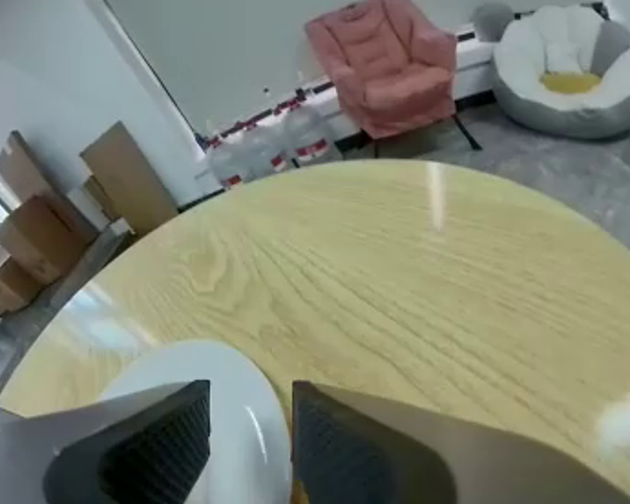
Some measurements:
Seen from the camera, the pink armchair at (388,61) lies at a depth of 1.27 m.
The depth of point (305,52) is 1.42 m.
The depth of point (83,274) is 1.59 m.
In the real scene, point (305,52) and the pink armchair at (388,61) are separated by 0.48 m, point to point.
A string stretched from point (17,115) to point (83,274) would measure 1.40 m.
